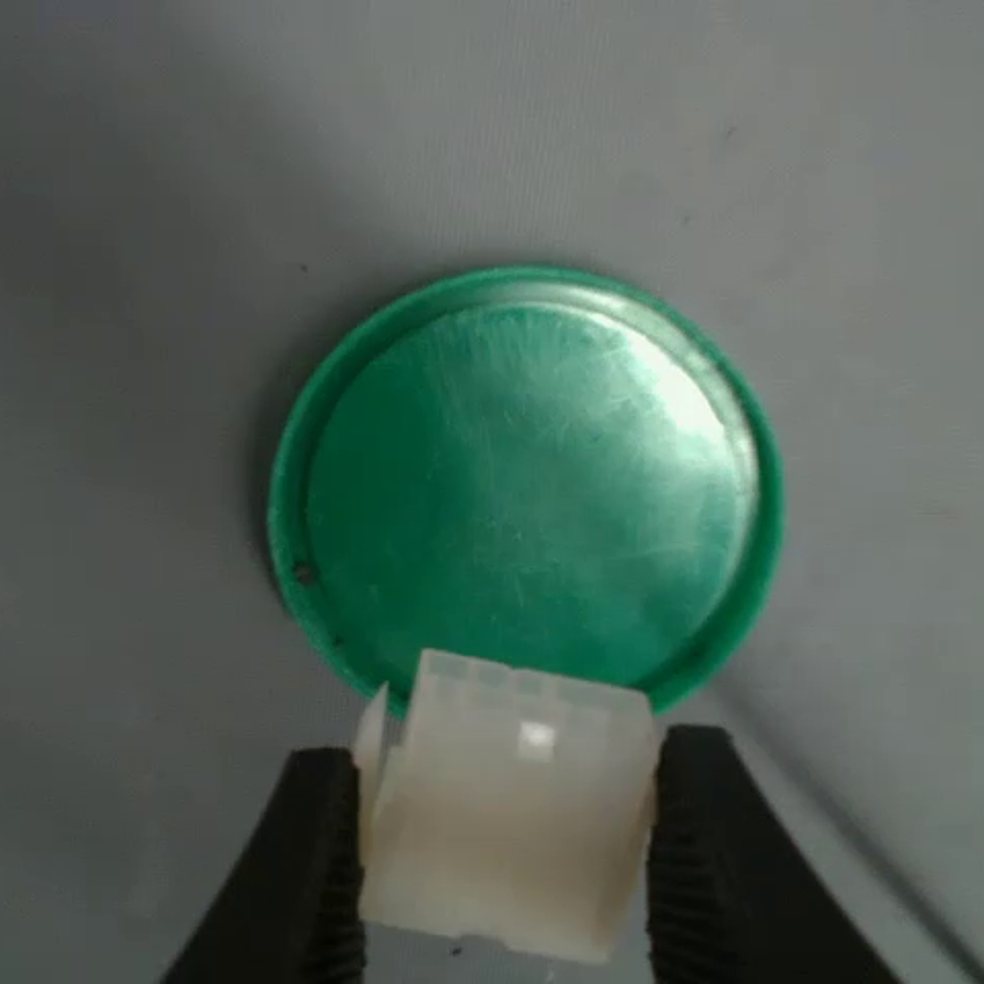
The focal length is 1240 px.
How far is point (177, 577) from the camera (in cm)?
22.2
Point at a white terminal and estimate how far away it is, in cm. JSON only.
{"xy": [503, 825], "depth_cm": 11.7}
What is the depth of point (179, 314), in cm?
20.6
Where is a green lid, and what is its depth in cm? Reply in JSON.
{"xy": [529, 488], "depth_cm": 21.4}
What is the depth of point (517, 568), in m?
0.219
